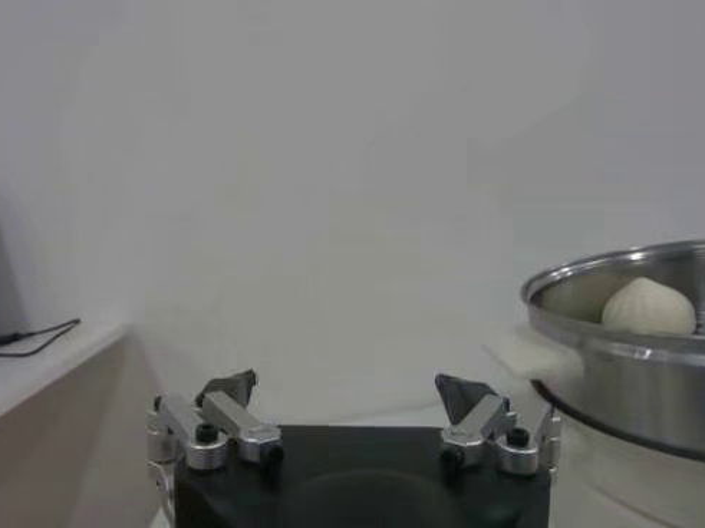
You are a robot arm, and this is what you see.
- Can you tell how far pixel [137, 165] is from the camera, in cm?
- 65.1 cm
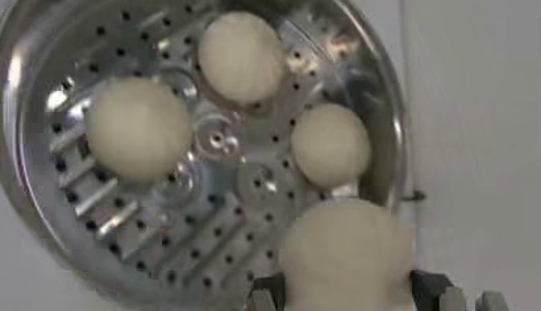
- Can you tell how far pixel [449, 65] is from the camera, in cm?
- 58.7 cm
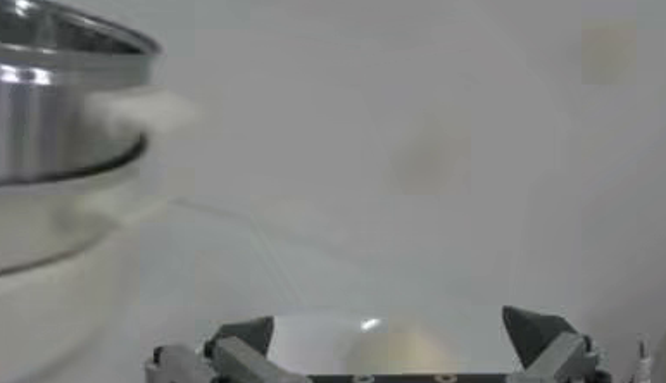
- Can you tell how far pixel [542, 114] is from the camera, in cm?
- 62.7 cm
